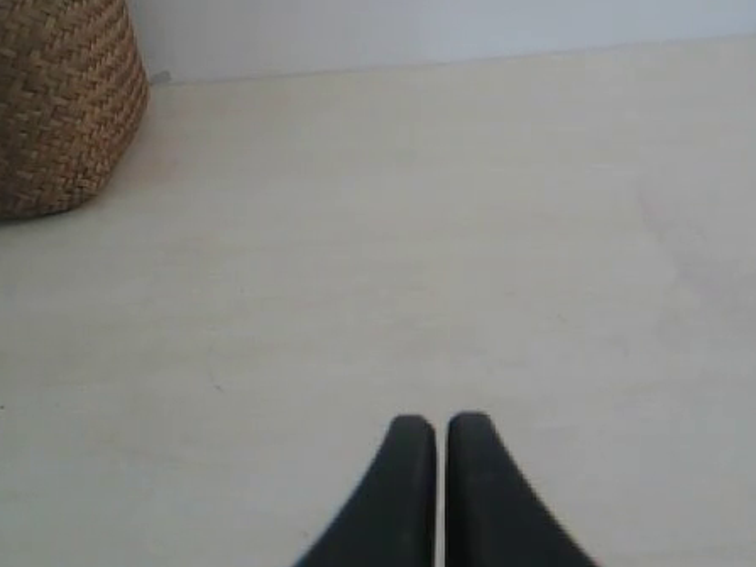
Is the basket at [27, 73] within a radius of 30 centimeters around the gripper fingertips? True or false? false
